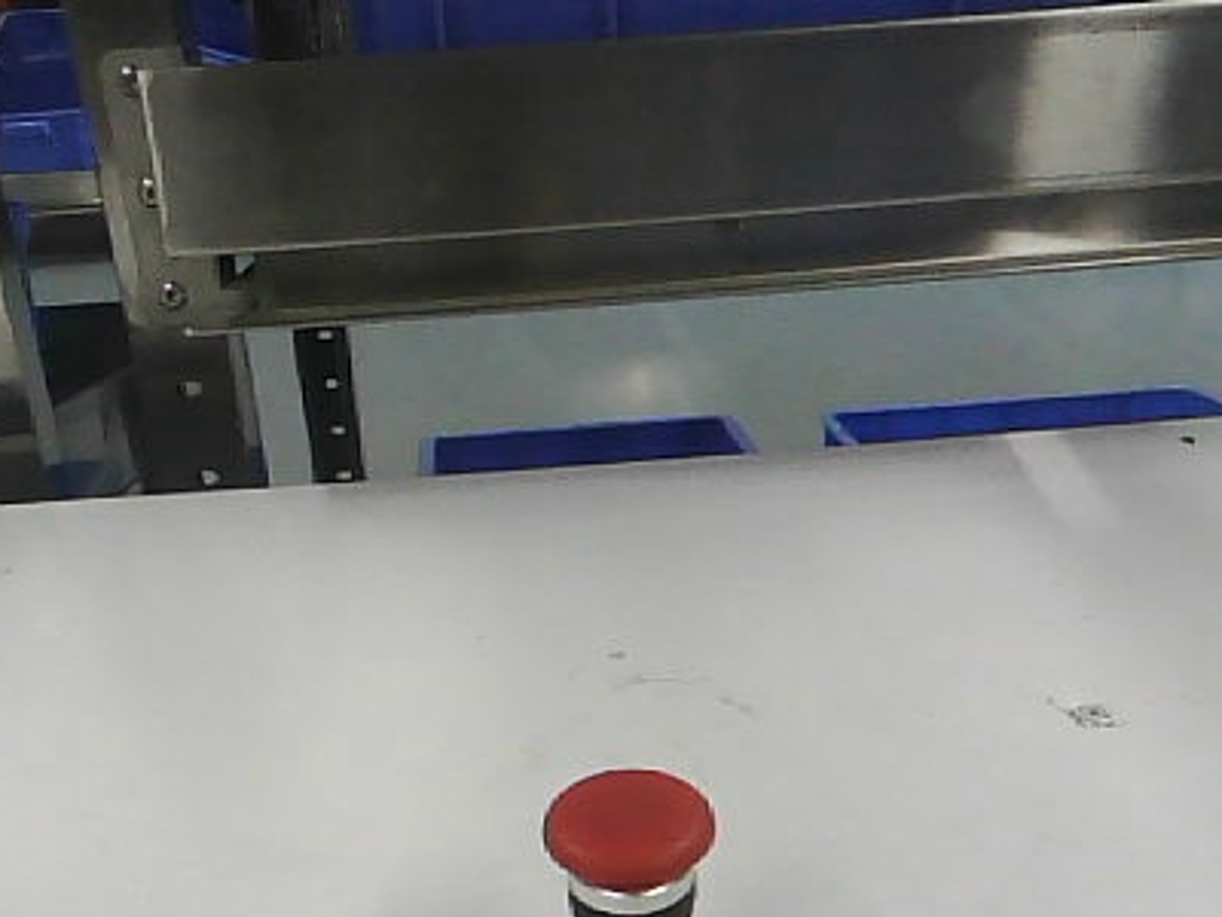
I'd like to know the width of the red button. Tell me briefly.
36 millimeters, roughly.
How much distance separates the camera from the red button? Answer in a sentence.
Its depth is about 327 millimeters.
